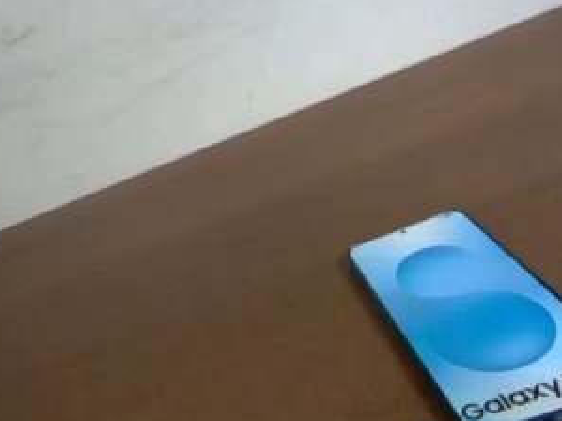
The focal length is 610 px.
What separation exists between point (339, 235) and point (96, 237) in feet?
0.733

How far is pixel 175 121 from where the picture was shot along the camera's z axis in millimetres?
611

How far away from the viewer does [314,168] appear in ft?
1.745

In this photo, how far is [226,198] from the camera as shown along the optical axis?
52.7 cm

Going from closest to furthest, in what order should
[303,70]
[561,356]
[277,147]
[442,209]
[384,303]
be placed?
[561,356], [384,303], [442,209], [277,147], [303,70]

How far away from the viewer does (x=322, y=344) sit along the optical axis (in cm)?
35.2

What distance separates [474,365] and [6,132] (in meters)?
0.464

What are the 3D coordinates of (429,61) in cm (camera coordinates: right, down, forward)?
(14.2, -14.8, 65.7)

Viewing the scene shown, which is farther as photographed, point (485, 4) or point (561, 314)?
point (485, 4)

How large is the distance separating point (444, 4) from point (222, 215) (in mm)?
317

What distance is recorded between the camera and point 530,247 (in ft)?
1.252

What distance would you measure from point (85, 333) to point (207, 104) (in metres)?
0.285

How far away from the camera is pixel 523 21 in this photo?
0.675 meters

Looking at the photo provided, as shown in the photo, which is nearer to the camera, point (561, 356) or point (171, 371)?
point (561, 356)

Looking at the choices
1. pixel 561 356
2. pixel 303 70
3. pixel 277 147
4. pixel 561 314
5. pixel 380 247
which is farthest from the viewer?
pixel 303 70

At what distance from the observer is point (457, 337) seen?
324 millimetres

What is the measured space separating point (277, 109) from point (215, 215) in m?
0.174

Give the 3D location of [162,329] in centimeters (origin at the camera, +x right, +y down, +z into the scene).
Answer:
(-7.9, 7.9, 39.8)

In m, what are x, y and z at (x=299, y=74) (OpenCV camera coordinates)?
(0.015, -0.135, 0.629)

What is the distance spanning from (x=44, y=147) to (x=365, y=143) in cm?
30.5

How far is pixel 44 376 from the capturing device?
1.265 ft

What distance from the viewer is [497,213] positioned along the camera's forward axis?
41.7cm
